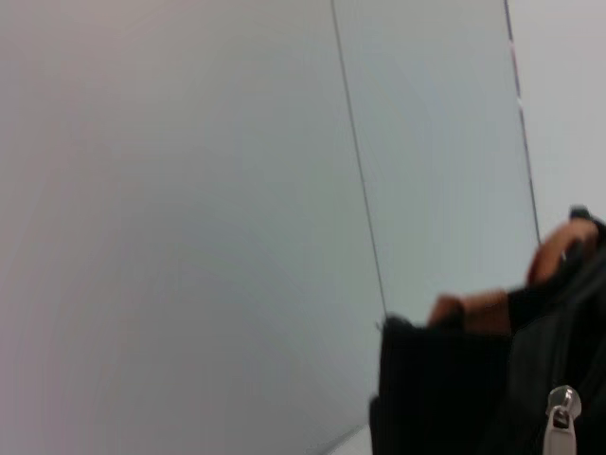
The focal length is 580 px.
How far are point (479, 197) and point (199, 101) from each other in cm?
45.1

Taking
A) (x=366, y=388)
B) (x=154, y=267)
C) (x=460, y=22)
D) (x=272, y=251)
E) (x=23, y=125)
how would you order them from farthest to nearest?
1. (x=460, y=22)
2. (x=366, y=388)
3. (x=272, y=251)
4. (x=154, y=267)
5. (x=23, y=125)

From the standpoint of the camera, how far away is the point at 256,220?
0.510 meters

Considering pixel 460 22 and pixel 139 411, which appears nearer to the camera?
pixel 139 411

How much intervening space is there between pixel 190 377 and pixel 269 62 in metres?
0.284

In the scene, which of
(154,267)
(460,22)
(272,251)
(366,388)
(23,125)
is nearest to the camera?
(23,125)

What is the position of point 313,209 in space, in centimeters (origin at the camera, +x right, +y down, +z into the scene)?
(1.7, -2.0, 56.0)

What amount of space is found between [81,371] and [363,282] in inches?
11.92

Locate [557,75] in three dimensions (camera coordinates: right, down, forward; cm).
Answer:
(37.1, -22.1, 83.1)

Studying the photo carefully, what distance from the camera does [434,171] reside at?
706 mm

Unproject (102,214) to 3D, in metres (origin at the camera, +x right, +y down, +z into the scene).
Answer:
(-0.139, -0.011, 0.415)

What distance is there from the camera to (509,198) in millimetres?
837

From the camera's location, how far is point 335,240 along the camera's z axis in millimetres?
580

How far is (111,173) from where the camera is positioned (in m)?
0.420

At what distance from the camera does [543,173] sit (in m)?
0.870

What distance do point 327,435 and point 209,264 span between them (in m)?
0.216

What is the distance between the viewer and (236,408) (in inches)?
19.20

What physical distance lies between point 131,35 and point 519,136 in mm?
630

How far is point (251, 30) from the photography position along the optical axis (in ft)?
1.677

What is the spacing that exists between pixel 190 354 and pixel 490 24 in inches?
24.98

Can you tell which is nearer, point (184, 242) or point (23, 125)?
point (23, 125)

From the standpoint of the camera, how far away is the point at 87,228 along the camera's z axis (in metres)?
0.407

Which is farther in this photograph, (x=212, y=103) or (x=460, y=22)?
(x=460, y=22)
